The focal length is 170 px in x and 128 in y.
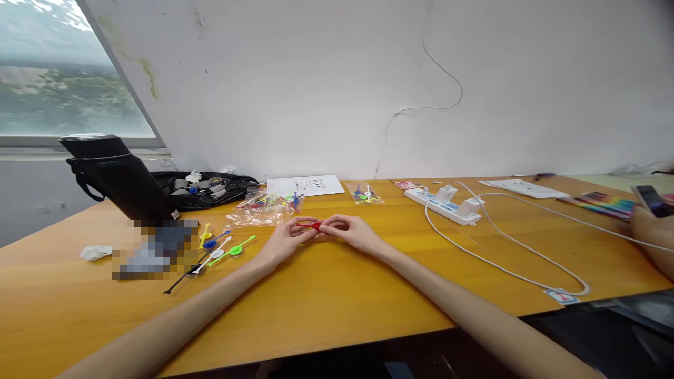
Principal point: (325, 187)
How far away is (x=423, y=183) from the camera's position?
75.2 centimetres

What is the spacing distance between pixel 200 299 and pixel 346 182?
553mm

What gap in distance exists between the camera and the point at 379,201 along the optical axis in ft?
1.805

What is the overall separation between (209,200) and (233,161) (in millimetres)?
223

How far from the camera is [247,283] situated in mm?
254

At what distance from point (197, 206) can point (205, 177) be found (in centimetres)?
19.9

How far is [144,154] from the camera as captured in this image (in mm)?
672

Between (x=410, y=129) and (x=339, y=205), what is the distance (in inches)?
18.53

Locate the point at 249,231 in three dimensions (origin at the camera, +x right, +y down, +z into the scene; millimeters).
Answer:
(-178, 137, 392)

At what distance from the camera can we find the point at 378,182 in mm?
741

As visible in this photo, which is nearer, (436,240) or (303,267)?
(303,267)

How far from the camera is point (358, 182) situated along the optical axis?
2.110 feet

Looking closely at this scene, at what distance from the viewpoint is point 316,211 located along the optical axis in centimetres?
50.0

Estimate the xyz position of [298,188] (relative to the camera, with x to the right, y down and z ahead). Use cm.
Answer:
(-10.0, 0.3, 62.3)

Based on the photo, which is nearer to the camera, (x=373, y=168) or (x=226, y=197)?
(x=226, y=197)

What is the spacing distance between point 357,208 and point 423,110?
0.521 meters

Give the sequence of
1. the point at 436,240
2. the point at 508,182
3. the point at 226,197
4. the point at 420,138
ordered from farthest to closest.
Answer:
the point at 508,182 > the point at 420,138 > the point at 226,197 > the point at 436,240

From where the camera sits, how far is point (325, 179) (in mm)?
679

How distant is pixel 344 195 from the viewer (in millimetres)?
598

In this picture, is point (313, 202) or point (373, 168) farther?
point (373, 168)

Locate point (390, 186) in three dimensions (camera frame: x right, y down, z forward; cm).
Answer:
(27.3, -0.6, 70.1)

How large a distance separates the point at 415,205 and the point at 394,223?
14.1cm

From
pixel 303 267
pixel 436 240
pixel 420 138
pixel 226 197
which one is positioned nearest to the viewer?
pixel 303 267
